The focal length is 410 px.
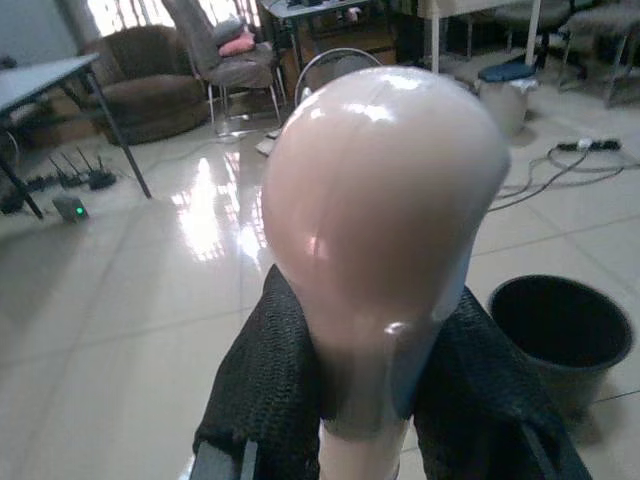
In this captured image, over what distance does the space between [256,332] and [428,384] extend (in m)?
0.029

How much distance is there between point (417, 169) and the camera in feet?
0.194

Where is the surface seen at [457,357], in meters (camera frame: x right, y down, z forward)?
(0.020, 0.018, 0.062)

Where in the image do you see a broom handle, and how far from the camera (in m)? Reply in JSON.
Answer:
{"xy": [385, 199], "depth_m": 0.060}

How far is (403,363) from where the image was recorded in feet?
0.201

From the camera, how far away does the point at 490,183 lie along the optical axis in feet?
0.208

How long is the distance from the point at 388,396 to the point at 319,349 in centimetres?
1.4

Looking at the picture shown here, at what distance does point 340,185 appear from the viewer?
0.061 m

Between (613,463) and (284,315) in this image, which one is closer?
(284,315)

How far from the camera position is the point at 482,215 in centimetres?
6.5

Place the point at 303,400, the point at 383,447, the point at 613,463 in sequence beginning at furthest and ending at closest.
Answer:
the point at 613,463 > the point at 383,447 > the point at 303,400

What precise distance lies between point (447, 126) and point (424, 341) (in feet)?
0.105

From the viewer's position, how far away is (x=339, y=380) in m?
0.066

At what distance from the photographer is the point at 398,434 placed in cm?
8.2

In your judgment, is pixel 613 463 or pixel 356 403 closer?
pixel 356 403

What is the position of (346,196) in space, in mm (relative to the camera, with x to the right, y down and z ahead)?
(3, -7, 60)

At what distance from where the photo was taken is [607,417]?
2.768 ft

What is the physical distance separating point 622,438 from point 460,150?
1037 mm
